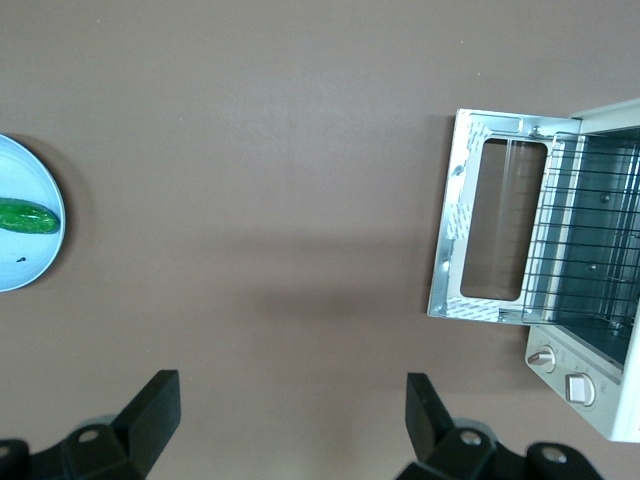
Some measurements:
- Please report the distance between the lens and the oven located at (590, 360).
- approx. 445 millimeters
- Could you estimate how far pixel (464, 79) is from the camera?
- approx. 532 millimeters
- Distance between the door located at (450, 240) and the oven located at (590, 360) please
- approx. 215 millimeters
- Along the optical axis, what's the offset from pixel (264, 94) to pixel (344, 394)?
- approx. 84 millimeters
- Guess how far pixel (485, 270) is from the lens.
- approx. 583 millimeters
- From where this photo was taken, how far away is the door located at (450, 240)?
- approx. 538 millimeters
- Estimate how far from the lens pixel (222, 142) is.
- approx. 541 millimeters
- I'd like to know the distance between pixel (264, 94) and pixel (344, 394).
- approx. 470 millimeters
